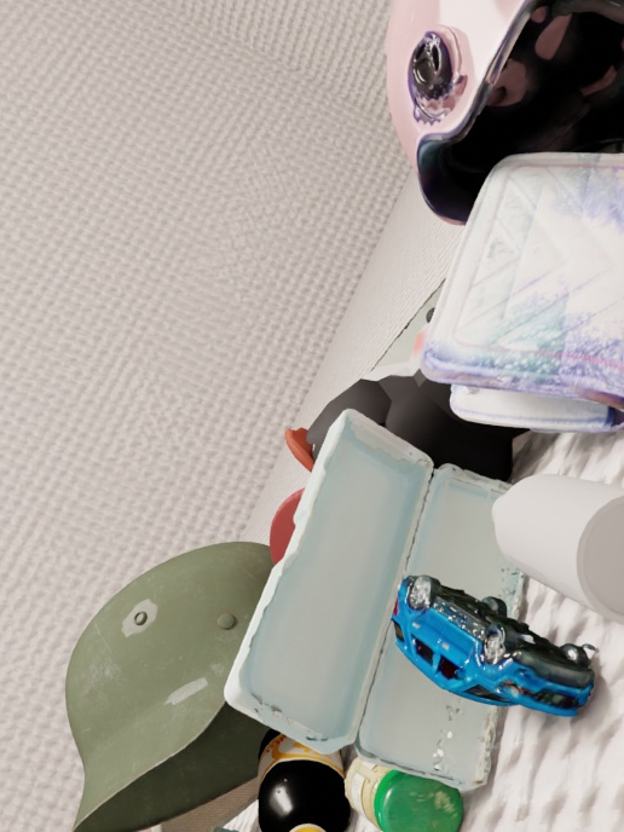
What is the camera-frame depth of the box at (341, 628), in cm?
59.2
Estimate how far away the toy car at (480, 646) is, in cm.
50.5
